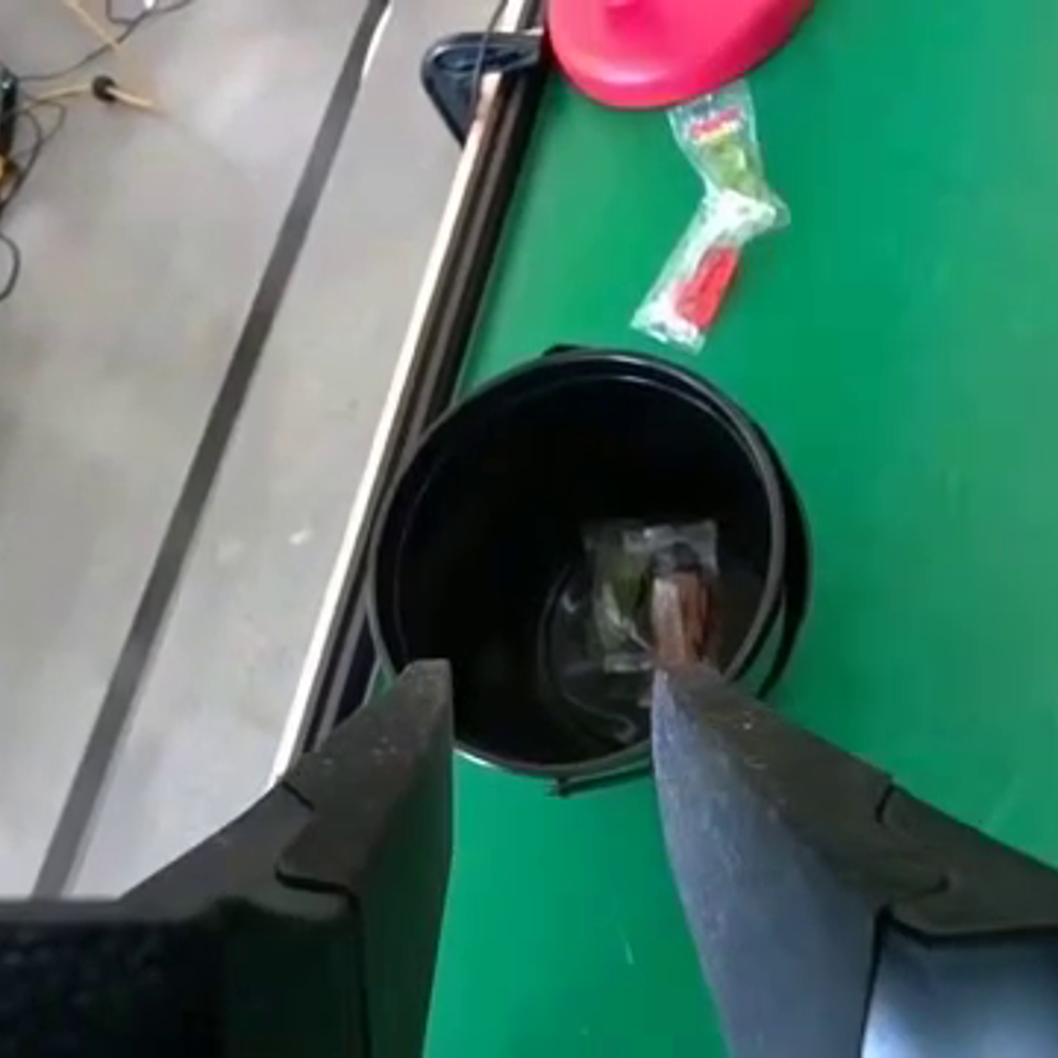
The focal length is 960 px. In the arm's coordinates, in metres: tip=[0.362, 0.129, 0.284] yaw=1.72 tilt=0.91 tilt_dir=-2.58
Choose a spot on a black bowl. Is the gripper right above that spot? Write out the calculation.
Black bowl: at (586, 559)
Where the gripper would land: (871, 903)
Gap right in the picture ≈ -0.090 m
Gap up in the picture ≈ 0.143 m
Picture right, in the arm's axes = (cos(yaw), sin(yaw)) = (cos(1.72), sin(1.72)) = (-0.149, 0.989)
Picture up, in the arm's axes = (-sin(yaw), cos(yaw)) = (-0.989, -0.149)
Move = gap right × picture right + gap up × picture up = -0.090 × (-0.149, 0.989) + 0.143 × (-0.989, -0.149) = (-0.128, -0.110) m
Target = tip + move = (0.362, 0.129) + (-0.128, -0.110) = (0.234, 0.019) m
Distance to move = √((-0.128)² + (-0.110)²) = 0.169 m
Lined up (within 0.02 m)? 0.169 ≥ 0.02, so no
